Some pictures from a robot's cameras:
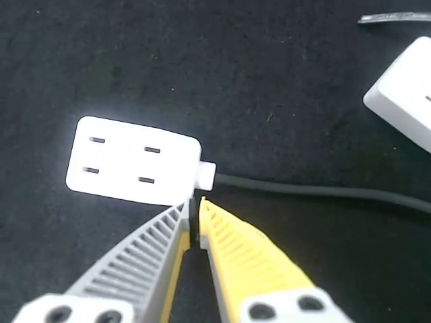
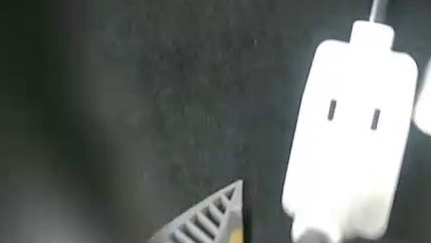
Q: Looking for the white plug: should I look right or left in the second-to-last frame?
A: Left.
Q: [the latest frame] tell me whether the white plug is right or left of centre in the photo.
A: Right.
